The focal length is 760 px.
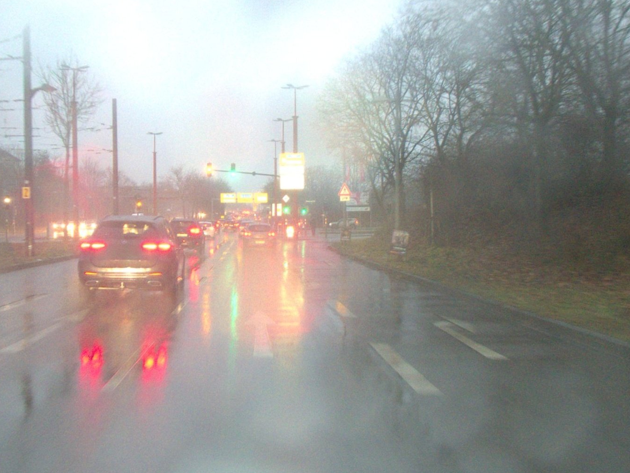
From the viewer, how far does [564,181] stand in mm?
27005

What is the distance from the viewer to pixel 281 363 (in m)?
64.8

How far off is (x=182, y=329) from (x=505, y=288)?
758 cm

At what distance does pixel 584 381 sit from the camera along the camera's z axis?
26.1 feet

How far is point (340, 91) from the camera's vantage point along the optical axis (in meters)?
64.3

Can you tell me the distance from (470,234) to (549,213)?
8.40m

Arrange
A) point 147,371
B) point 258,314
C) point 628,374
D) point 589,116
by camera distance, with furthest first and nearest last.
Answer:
point 258,314, point 589,116, point 147,371, point 628,374

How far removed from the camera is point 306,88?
211ft

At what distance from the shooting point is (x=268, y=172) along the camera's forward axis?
214ft

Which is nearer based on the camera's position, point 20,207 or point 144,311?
point 144,311

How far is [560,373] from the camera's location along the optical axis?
8.33m

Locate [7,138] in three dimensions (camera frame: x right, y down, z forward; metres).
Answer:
(-11.34, -3.45, 27.37)

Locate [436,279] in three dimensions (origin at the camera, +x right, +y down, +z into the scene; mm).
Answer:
(3268, 1102, 20620)

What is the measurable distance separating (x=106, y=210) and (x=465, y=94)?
13.9 m

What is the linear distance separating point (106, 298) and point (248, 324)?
52002 millimetres

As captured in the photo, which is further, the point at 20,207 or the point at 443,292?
the point at 20,207

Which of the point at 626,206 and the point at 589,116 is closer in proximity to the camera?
the point at 626,206

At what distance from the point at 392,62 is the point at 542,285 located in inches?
1042

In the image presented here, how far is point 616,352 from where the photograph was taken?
32.2 ft

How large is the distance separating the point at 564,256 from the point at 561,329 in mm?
8488

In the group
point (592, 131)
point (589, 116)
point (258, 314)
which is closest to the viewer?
point (592, 131)

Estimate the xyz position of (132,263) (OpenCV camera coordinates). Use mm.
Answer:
(-3276, 461, 13477)

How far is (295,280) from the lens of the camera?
65.4 m
